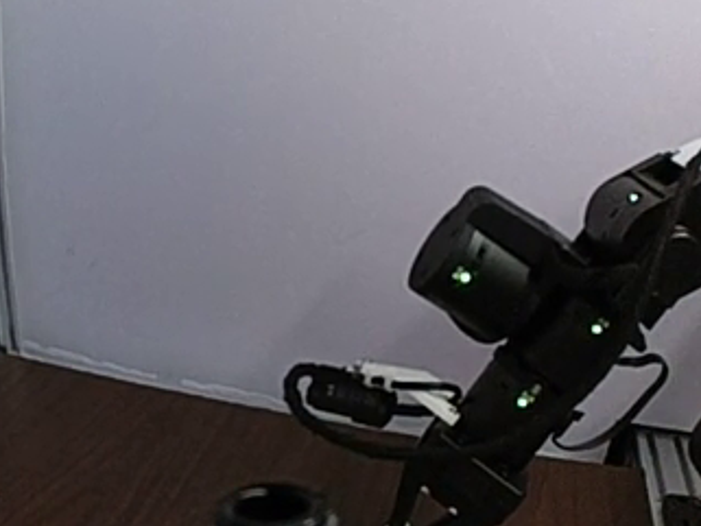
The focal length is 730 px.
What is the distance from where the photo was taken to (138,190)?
75.0 centimetres

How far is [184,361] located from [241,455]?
7.70 inches

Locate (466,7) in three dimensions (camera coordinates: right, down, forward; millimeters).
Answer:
(108, -230, 634)

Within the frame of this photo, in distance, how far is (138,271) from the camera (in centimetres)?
78.1

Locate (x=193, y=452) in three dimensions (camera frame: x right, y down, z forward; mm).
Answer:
(-140, 171, 635)

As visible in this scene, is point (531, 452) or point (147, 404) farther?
point (147, 404)

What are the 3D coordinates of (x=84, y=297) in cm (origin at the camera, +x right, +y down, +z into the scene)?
(-30.6, 4.0, 80.6)

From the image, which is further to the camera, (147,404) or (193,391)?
(193,391)

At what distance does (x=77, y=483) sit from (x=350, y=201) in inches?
14.35

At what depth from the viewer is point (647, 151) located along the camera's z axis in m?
0.643

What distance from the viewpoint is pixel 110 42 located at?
70.4 cm

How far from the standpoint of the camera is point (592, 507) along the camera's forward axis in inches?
23.31

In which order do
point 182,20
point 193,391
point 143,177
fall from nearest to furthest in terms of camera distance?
point 182,20, point 143,177, point 193,391

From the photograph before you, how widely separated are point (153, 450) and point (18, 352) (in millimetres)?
327

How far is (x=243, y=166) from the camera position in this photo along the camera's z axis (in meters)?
0.720

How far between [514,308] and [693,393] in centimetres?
41.5

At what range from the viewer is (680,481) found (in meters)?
0.627

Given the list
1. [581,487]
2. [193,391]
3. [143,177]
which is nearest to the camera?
[581,487]

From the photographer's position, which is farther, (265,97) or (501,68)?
(265,97)

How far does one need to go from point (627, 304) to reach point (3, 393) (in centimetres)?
61.9

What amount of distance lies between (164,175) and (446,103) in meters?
0.296

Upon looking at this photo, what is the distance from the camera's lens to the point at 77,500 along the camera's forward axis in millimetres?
551

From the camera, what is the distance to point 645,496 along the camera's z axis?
608 millimetres
